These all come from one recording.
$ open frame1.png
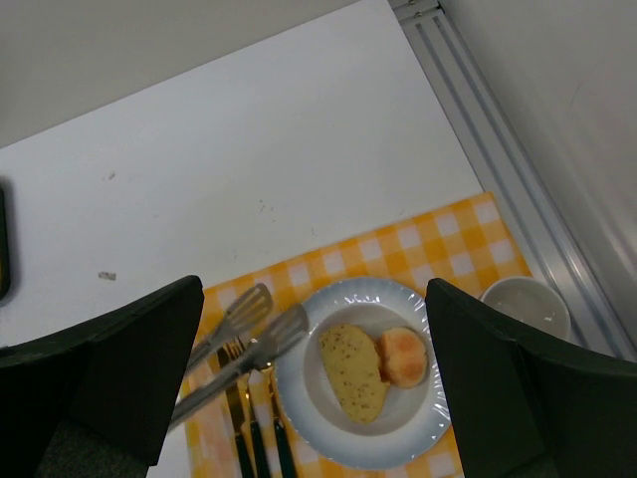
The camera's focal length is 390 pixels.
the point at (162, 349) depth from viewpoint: 11.7 cm
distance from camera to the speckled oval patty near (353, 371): 43.0 cm
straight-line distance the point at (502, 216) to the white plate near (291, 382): 32.6 cm
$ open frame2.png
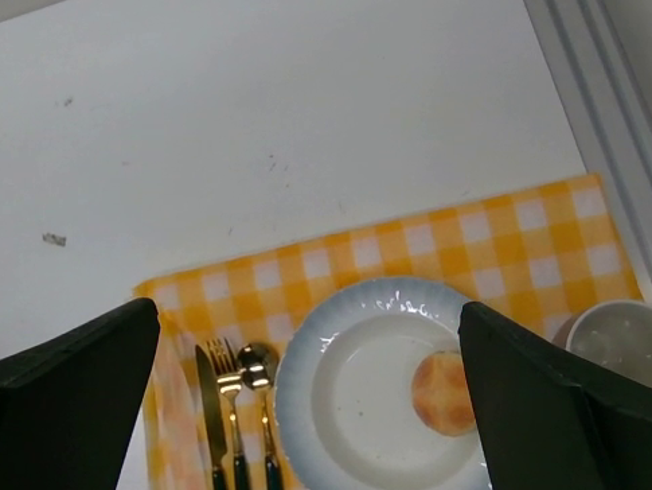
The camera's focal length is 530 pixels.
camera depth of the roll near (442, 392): 41.6 cm
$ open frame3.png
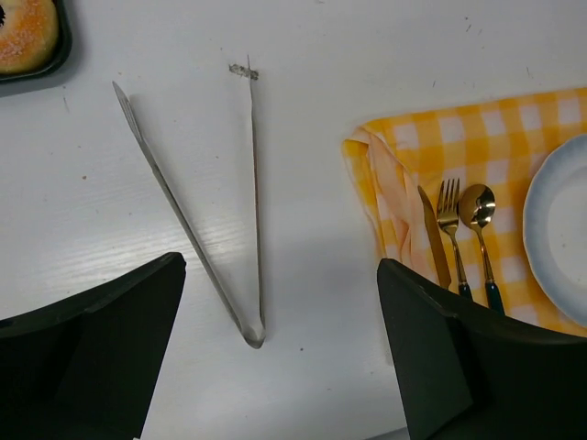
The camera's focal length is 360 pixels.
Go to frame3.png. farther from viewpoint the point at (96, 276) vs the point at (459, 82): the point at (459, 82)
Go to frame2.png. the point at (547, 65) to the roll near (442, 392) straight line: 34.1 cm
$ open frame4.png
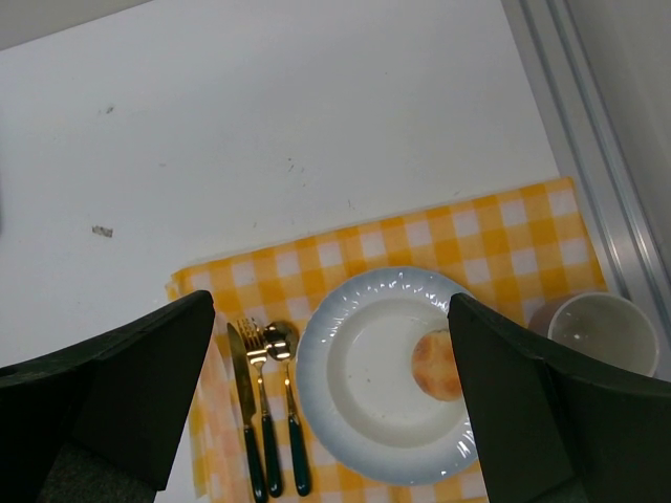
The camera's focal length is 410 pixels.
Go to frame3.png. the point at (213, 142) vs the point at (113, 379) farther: the point at (213, 142)
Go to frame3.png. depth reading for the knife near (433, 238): 36.5 cm
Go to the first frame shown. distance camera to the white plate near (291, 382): 45.2 cm
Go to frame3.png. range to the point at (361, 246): 36.1 cm
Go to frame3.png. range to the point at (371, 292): 35.8 cm
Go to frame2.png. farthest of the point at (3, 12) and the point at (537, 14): the point at (3, 12)
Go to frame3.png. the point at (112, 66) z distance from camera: 34.9 cm
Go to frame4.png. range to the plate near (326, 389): 41.6 cm
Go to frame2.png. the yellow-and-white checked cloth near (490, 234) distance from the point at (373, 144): 14.8 cm
